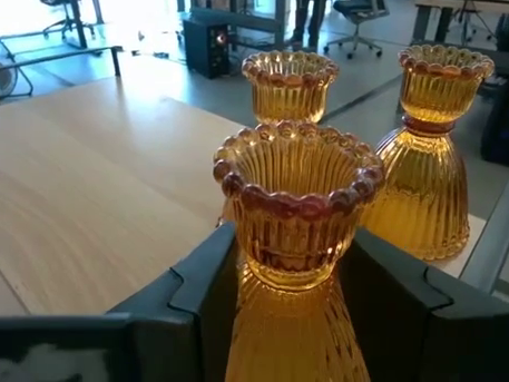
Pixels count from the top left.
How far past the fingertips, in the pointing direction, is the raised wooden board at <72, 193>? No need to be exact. about 4 in
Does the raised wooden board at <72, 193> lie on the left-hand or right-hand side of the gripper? left
